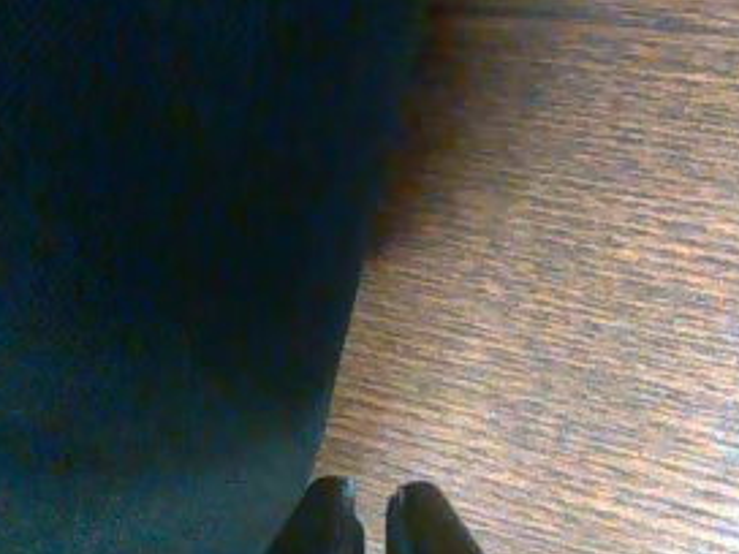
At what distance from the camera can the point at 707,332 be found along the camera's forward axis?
0.111m

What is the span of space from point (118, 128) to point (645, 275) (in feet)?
0.217

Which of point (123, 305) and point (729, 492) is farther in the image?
point (729, 492)

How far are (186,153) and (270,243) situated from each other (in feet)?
0.048

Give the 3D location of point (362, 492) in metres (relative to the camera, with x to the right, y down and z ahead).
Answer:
(-0.001, 0.034, 0.144)

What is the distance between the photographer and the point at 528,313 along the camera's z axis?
120 millimetres

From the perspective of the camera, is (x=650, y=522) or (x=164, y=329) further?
(x=650, y=522)

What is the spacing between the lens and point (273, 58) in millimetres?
88

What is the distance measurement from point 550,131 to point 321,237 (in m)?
0.032

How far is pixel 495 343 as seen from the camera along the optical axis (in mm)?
124

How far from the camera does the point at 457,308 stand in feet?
0.407

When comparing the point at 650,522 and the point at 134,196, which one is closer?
the point at 134,196

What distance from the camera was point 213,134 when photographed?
89 millimetres

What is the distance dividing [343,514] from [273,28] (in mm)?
48

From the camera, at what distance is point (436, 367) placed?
0.424 feet

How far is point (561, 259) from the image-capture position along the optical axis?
0.378 ft

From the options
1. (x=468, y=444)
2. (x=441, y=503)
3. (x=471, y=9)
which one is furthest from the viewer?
(x=468, y=444)

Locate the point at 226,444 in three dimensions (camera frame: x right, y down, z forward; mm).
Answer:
(-17, 20, 110)

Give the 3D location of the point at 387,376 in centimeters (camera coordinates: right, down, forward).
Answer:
(0.3, 1.4, 13.3)

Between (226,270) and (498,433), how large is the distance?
5.2cm

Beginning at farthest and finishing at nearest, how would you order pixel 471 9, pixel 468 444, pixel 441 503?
pixel 468 444 → pixel 471 9 → pixel 441 503

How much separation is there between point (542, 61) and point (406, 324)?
0.141 ft

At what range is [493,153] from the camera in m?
0.113
